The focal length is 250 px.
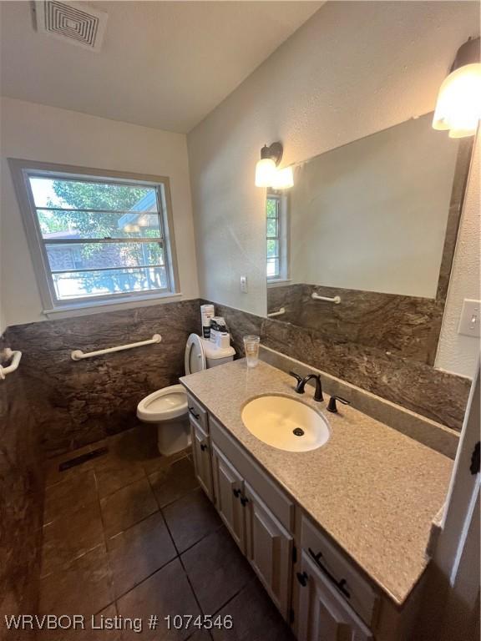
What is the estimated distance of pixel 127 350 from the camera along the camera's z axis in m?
2.12

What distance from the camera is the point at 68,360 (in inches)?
74.2

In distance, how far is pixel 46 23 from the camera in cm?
101

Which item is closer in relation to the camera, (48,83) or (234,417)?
(234,417)

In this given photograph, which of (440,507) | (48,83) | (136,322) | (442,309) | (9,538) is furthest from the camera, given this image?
(136,322)

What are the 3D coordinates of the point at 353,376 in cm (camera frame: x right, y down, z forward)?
(51, 25, 113)

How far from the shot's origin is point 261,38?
45.5 inches

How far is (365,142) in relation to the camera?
98 centimetres

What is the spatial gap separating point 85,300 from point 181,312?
762 mm

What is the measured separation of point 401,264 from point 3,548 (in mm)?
1868

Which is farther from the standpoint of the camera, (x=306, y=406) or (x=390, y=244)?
(x=306, y=406)

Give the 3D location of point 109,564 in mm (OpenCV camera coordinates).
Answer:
(-681, 1272, 1300)

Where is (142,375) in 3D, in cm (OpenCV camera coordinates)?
(-87, 49, 222)

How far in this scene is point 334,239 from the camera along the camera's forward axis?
1.17 meters

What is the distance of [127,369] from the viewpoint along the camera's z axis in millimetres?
2141

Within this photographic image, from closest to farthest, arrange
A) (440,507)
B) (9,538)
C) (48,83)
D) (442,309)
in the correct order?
(440,507) < (442,309) < (9,538) < (48,83)

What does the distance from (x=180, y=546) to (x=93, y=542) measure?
505 mm

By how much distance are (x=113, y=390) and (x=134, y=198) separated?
1.62 meters

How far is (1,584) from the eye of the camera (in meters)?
0.89

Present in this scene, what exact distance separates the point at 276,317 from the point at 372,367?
0.62 meters

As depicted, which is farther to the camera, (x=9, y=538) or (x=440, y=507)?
(x=9, y=538)

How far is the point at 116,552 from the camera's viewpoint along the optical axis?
4.43 feet

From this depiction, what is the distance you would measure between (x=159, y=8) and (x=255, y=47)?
455 millimetres
